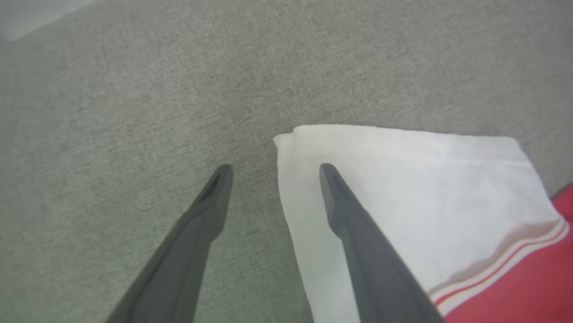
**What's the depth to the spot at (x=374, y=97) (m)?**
Approx. 0.127 m.

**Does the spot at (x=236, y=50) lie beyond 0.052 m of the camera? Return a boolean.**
True

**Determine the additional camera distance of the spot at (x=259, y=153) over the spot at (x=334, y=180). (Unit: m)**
Approx. 0.031 m.

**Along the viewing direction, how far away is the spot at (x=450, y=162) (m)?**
Approx. 0.128 m.

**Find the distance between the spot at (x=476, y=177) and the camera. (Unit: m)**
Approx. 0.130 m.

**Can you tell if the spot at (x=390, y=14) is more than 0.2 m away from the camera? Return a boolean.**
False

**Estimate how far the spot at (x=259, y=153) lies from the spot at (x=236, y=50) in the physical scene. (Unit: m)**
Approx. 0.061 m.

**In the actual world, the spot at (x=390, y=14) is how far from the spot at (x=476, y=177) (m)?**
Approx. 0.112 m.

